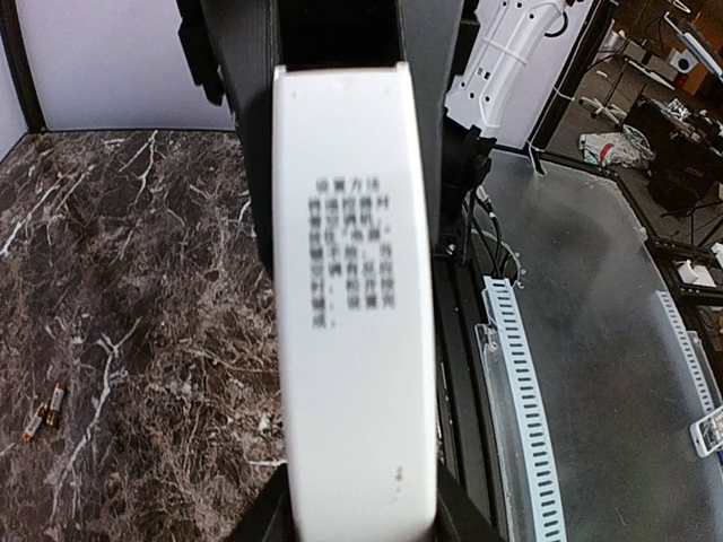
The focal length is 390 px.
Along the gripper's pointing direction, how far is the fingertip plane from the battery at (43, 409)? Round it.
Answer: 13 cm
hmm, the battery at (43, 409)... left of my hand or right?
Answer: left
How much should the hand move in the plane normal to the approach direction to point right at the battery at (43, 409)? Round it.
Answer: left by 30 cm; down by 15 cm
